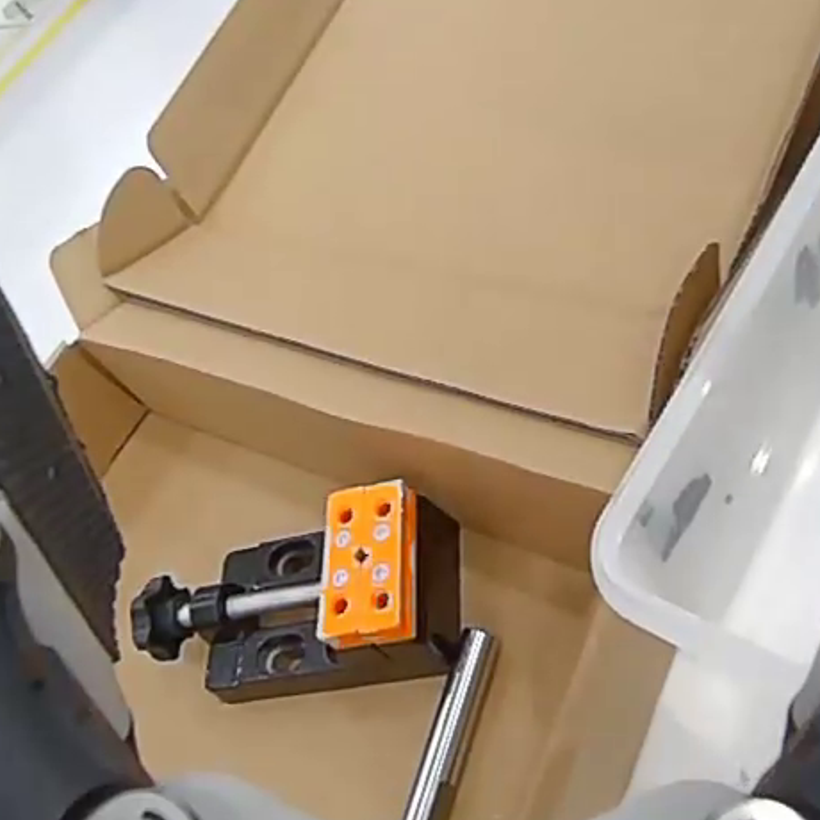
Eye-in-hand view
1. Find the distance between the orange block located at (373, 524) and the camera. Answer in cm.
31.4 centimetres
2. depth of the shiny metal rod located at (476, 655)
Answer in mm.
306 millimetres
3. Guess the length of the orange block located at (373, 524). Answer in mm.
56 millimetres
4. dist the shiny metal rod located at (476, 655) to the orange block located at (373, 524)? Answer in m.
0.059 metres
